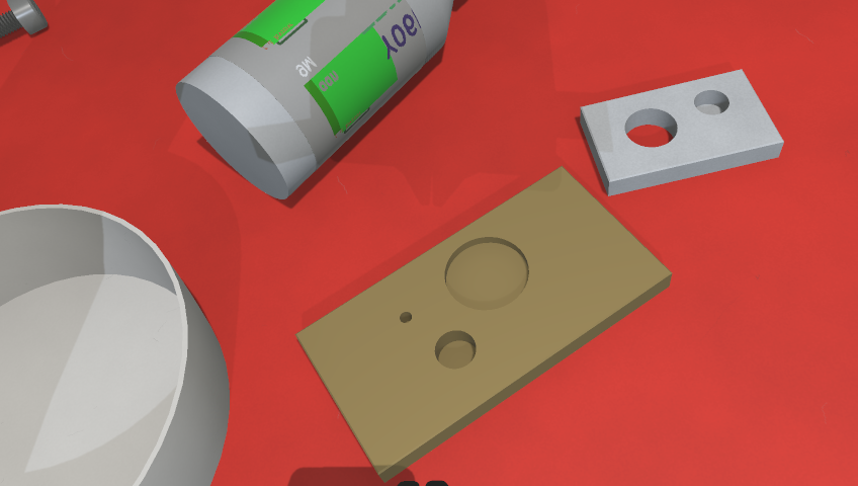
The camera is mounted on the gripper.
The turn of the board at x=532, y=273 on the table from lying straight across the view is 32 deg.
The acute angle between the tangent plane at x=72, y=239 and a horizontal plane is 84 deg.
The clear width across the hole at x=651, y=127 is 2cm.
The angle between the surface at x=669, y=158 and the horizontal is 0 deg.
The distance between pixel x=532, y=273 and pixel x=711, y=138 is 8cm.
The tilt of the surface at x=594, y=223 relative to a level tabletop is 0 deg.
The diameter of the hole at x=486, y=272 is 3cm.
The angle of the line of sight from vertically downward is 34 deg.
